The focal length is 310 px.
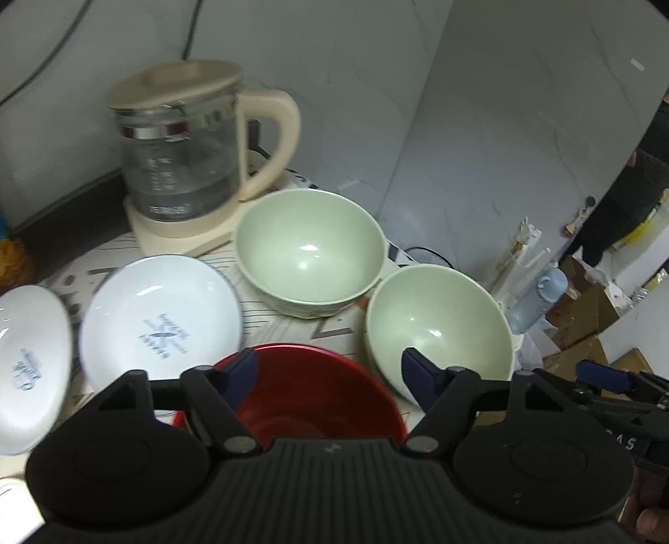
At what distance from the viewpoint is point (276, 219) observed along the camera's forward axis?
0.343 metres

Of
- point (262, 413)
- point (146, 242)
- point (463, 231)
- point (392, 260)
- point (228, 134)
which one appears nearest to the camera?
point (262, 413)

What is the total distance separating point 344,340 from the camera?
32.2 centimetres

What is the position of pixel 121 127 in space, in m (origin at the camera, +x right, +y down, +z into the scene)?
(-0.204, -0.148, 0.225)

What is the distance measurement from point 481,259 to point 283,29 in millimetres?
850

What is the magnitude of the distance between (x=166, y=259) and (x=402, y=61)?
0.703m

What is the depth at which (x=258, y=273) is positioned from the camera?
0.338m

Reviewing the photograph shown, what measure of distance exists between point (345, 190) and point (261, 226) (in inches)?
23.66

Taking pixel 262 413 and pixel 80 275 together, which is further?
pixel 80 275

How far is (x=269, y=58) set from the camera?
416mm

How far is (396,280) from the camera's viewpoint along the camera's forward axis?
29.2 cm

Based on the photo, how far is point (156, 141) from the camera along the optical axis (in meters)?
0.236

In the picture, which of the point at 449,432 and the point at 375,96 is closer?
the point at 449,432

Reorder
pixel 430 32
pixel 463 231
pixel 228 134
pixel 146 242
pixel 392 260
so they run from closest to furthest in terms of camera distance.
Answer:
1. pixel 228 134
2. pixel 146 242
3. pixel 392 260
4. pixel 430 32
5. pixel 463 231

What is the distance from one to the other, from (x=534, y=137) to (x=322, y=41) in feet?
1.835

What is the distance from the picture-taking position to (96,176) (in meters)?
0.348

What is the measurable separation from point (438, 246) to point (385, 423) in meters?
0.911

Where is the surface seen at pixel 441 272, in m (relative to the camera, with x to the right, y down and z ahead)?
(0.114, -0.007, 0.308)

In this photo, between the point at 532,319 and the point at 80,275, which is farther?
the point at 532,319

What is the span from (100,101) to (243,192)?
0.827 ft

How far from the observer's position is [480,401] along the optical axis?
8.2 centimetres

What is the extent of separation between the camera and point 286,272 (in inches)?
14.31

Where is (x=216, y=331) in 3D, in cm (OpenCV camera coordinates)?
(-11.7, 5.2, 30.0)
